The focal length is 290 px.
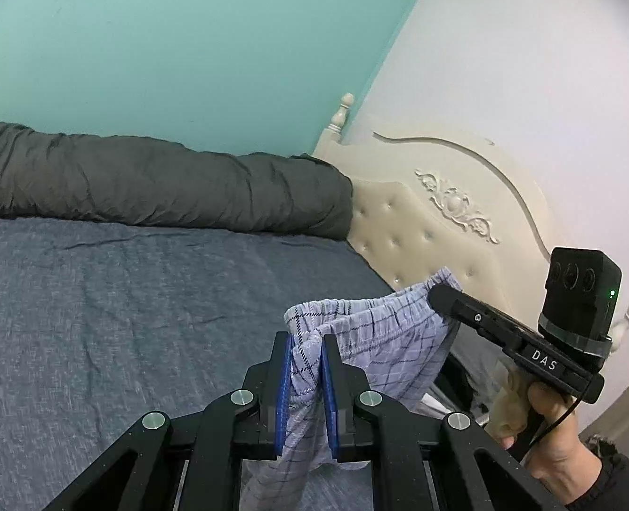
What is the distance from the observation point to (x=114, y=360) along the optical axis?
0.408 meters

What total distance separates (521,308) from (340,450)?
86.9 cm

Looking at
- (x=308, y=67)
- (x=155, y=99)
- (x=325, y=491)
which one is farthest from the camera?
(x=308, y=67)

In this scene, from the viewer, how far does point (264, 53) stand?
90.7 cm

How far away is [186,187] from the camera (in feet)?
2.596

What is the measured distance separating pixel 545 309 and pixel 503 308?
2.061 feet

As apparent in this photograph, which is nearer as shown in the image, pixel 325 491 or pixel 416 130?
pixel 325 491

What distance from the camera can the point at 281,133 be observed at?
1.183m

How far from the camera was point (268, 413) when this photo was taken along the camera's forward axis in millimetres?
74

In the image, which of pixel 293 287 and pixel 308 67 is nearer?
pixel 293 287

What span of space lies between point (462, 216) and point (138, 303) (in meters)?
0.914

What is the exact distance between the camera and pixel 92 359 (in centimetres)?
38.2

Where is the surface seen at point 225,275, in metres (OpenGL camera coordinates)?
(-0.234, -0.052, -0.748)

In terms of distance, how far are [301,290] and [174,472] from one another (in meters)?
0.783

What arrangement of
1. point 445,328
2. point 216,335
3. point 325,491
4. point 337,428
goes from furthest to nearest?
point 216,335, point 325,491, point 445,328, point 337,428

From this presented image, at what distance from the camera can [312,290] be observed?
34.24 inches

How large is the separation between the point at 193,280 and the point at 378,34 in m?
1.289

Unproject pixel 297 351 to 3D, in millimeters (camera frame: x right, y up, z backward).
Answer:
(-7, -40, -118)

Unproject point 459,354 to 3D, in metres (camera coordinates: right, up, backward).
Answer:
(0.277, -0.185, -0.488)

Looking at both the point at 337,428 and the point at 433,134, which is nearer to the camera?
the point at 337,428

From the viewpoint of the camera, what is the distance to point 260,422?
7.2 centimetres

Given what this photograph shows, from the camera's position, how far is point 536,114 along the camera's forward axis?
68.6cm

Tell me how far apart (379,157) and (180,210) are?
0.742m
